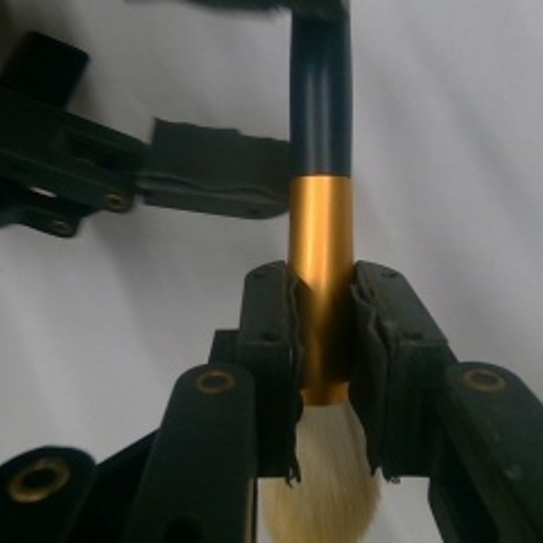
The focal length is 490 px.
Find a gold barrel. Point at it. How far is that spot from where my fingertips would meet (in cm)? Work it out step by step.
Where the fingertips would meet: at (318, 300), depth ≈ 11.2 cm
Gold barrel: at (322, 197), depth ≈ 8.9 cm
Ahead = object depth - fingertip depth = 8.9 - 11.2 = -2.3 cm
Right of the fingertips ≈ -0.1 cm
Down from the fingertips ≈ -2.0 cm
Distance = √(ahead² + right² + down²) = √((-2.3)² + (-0.1)² + (-2.0)²) = 3.0 cm
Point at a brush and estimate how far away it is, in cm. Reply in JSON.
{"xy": [317, 510], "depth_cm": 8.6}
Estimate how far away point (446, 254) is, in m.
0.150
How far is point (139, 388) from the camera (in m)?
0.171
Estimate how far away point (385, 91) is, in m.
0.160
